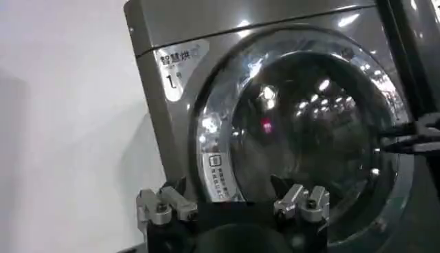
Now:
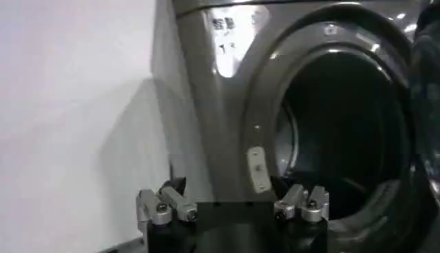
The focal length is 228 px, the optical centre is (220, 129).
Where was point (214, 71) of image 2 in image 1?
[164, 97]
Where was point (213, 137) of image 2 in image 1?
[167, 149]
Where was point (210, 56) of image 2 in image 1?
[160, 85]
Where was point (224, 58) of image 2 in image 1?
[170, 85]
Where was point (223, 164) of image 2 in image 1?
[176, 170]
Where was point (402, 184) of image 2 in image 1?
[368, 183]
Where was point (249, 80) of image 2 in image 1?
[194, 101]
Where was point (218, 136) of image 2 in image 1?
[171, 148]
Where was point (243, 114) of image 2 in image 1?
[191, 129]
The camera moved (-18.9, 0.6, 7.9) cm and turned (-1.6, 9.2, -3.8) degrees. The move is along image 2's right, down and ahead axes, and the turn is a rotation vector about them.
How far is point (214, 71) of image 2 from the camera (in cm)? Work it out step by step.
Match in image 1: (164, 97)
Lens distortion: small
Corrected for the turn = (164, 97) rotated by (1.6, -9.2, 3.8) degrees = (126, 83)
Disparity in x = 126 - 214 = -88 px
Pixels from centre = 126 - 220 = -94 px
Depth = (focal length * move right - pixels from centre * move ahead) / disparity = (228 * (-18.9) - (-94) * 7.9) / (-88) = (-4309.2 - (-742.6)) / (-88) = -3566.6 / (-88) = 40.5 cm
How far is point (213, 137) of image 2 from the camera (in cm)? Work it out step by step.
Match in image 1: (167, 149)
Lens distortion: small
Corrected for the turn = (167, 149) rotated by (1.6, -9.2, 3.8) degrees = (126, 138)
Disparity in x = 126 - 213 = -87 px
Pixels from centre = 126 - 220 = -94 px
Depth = (focal length * move right - pixels from centre * move ahead) / disparity = (228 * (-18.9) - (-94) * 7.9) / (-87) = (-4309.2 - (-742.6)) / (-87) = -3566.6 / (-87) = 41.0 cm
